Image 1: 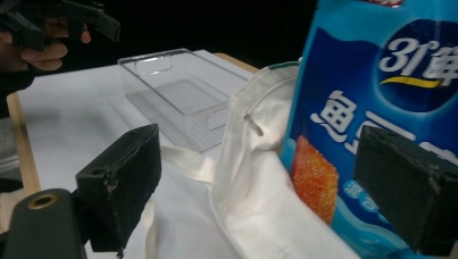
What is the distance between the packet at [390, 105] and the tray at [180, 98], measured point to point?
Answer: That's roughly 42.0 centimetres.
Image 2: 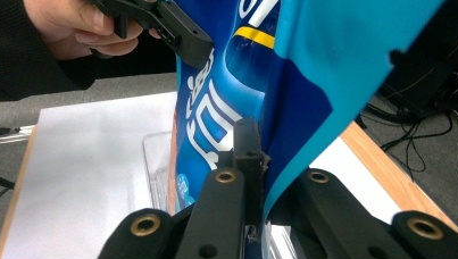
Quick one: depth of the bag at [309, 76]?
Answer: I'd estimate 5.6 centimetres.
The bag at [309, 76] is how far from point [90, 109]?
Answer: Just about 47.9 centimetres.
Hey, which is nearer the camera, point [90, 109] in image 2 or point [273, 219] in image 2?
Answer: Looks like point [273, 219] in image 2.
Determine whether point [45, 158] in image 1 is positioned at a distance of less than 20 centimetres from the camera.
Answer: no
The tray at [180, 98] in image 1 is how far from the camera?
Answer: Roughly 53.0 centimetres.
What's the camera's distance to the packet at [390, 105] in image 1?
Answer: The packet at [390, 105] in image 1 sits about 17.7 centimetres away.
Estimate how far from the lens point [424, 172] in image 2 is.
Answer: I'd say 120.4 centimetres.
